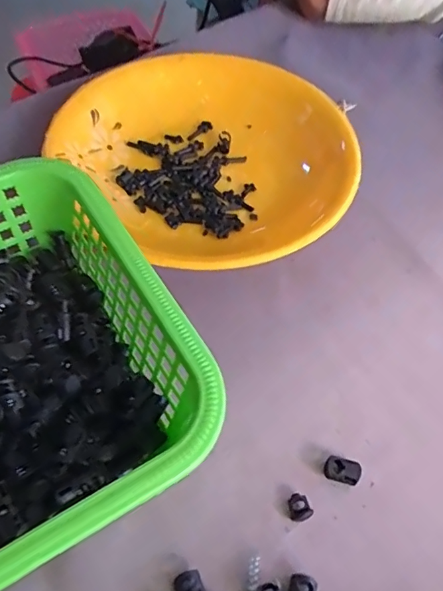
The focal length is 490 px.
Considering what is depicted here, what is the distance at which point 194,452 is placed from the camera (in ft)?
0.713

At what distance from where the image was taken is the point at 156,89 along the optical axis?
44.4 centimetres

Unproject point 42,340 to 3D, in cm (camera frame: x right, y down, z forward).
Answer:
(-10.0, 2.5, 27.3)

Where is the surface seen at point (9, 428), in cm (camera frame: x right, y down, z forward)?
(-10.7, 6.7, 24.9)

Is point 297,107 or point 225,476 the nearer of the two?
point 225,476

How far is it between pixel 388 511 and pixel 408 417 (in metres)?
0.063

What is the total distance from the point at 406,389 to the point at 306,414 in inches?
2.88

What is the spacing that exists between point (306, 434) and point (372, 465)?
0.141ft

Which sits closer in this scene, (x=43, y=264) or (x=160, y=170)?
(x=43, y=264)

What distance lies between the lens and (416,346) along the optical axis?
0.351m

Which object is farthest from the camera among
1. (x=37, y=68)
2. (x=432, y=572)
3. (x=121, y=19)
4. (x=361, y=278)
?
(x=121, y=19)

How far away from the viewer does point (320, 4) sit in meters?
0.507

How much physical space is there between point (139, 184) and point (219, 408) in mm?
232

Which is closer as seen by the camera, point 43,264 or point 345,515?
point 345,515

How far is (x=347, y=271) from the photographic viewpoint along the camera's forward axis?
1.237 ft

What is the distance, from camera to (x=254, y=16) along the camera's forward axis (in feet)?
1.676

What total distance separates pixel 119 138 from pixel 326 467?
0.314 m

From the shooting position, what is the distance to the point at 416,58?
551mm

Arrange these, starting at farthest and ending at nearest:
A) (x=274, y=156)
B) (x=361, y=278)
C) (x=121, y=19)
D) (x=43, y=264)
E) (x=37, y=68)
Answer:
1. (x=121, y=19)
2. (x=37, y=68)
3. (x=274, y=156)
4. (x=361, y=278)
5. (x=43, y=264)

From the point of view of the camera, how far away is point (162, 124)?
448 mm

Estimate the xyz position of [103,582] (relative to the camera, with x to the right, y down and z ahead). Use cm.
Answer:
(-6.1, 14.9, 25.6)

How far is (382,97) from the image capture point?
52.8 centimetres

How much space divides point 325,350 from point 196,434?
15.2 cm
